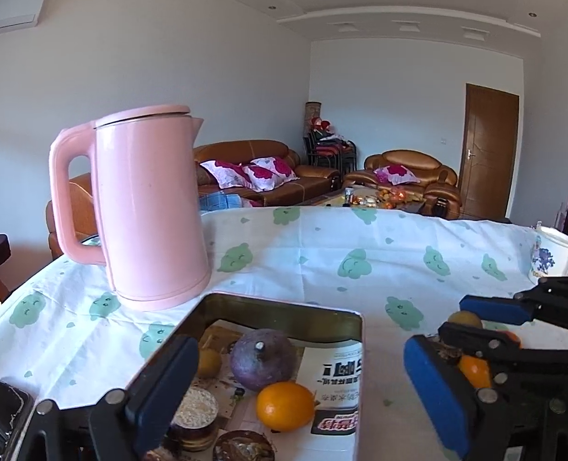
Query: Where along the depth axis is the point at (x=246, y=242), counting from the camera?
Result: 42.8 cm.
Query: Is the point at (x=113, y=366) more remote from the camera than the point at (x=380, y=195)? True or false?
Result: False.
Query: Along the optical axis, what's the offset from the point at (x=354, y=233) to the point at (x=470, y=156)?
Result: 300.2 cm.
